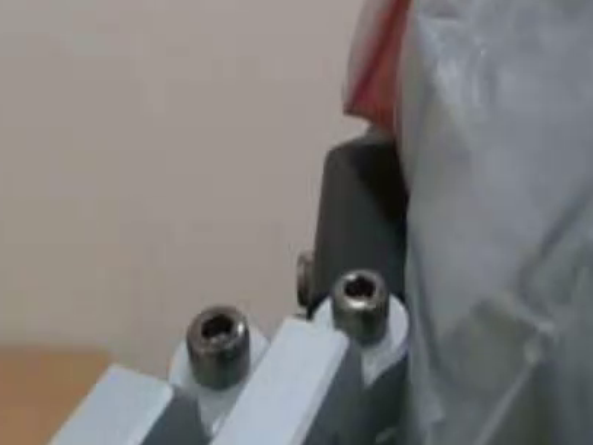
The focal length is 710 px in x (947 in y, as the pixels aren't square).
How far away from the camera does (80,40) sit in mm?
716

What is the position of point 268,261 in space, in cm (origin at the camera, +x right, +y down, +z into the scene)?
(-2.7, 3.0, 79.1)

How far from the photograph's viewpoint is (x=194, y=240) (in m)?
0.762

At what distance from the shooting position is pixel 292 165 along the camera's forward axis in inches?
31.28

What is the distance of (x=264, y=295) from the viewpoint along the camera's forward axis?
78.9 centimetres

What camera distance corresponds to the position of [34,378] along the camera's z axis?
1.975 feet

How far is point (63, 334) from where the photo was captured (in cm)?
72.3

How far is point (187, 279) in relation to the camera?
2.499ft

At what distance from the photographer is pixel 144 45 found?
2.417ft

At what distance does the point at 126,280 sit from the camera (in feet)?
2.434

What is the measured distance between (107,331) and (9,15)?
0.806ft

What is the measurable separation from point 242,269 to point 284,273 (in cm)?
4.7

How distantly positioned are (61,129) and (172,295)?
16.5 cm

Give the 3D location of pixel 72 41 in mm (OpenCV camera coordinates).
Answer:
(-217, -134, 714)

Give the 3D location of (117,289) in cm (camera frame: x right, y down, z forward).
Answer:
(-17.4, 4.8, 74.0)
